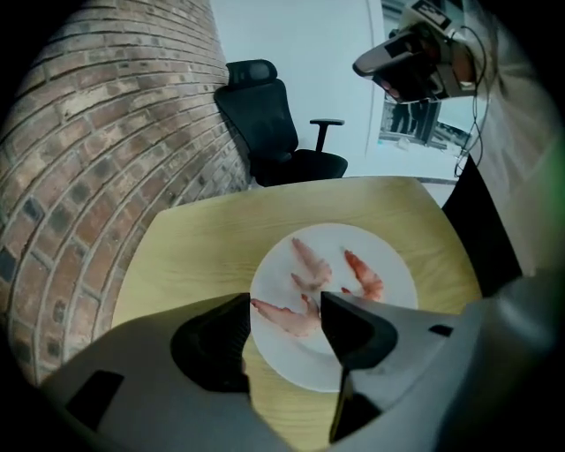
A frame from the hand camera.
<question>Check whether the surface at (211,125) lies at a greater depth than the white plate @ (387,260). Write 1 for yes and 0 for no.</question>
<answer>1</answer>
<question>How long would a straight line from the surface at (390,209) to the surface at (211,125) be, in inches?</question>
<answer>The surface at (211,125) lies at a distance from the surface at (390,209) of about 30.7in.</answer>
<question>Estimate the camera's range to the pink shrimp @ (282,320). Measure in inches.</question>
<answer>The distance between the lens and the pink shrimp @ (282,320) is 4.0in.</answer>
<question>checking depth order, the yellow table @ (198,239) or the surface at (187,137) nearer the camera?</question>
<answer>Between the yellow table @ (198,239) and the surface at (187,137), the one more in the foreground is the yellow table @ (198,239).</answer>
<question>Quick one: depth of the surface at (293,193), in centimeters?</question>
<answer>In this image, the depth of the surface at (293,193) is roughly 20.9cm.</answer>
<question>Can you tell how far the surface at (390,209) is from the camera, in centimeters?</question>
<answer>Measured from the camera, the surface at (390,209) is 15.6cm away.</answer>
